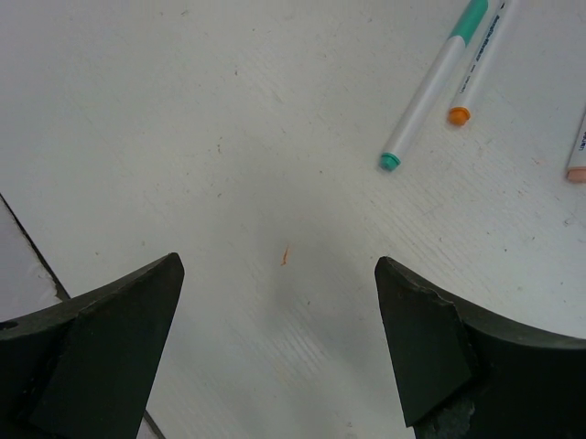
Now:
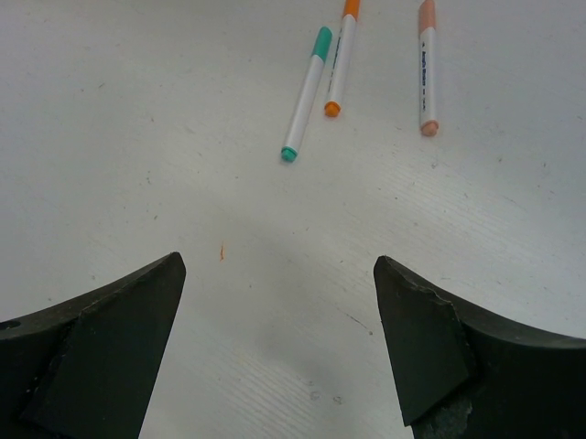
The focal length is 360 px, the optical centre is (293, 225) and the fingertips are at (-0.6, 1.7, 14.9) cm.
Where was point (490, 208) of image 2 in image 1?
out of view
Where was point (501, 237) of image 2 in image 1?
out of view
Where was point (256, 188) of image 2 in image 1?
[341, 192]
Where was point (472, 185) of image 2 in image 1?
out of view
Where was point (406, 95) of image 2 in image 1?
[562, 119]
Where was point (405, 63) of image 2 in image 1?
[572, 74]
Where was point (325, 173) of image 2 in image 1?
[427, 196]
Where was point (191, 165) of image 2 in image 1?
[271, 143]
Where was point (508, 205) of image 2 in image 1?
out of view
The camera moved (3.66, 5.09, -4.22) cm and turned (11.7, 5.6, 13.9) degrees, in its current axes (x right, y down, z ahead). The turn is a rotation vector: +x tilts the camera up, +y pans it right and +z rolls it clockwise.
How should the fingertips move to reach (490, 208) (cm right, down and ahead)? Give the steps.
In image 1: out of view, so can't triangulate
Depth by eye ≈ 25.4 cm
Right of the camera ≈ 14.1 cm
Down from the camera ≈ -1.1 cm
From the fingertips = (right, down, depth) - fingertips = (14.1, -1.1, 25.4) - (-0.6, 1.7, 14.9) = (14.7, -2.8, 10.5) cm
Between the fingers? no
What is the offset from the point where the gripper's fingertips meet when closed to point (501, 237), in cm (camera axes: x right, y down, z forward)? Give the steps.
In image 1: out of view, so can't triangulate
Depth by eye ≈ 24.8 cm
Right of the camera ≈ 14.5 cm
Down from the camera ≈ 0.9 cm
From the fingertips = (right, down, depth) - fingertips = (14.5, 0.9, 24.8) - (-0.6, 1.7, 14.9) = (15.1, -0.8, 9.9) cm
Between the fingers? no
